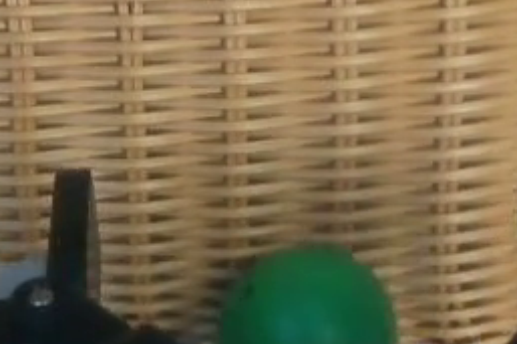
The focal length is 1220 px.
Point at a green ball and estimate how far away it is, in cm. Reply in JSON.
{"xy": [308, 300], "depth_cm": 28.7}
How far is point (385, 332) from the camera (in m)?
0.294
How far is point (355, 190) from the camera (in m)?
0.306
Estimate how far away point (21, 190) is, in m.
0.298
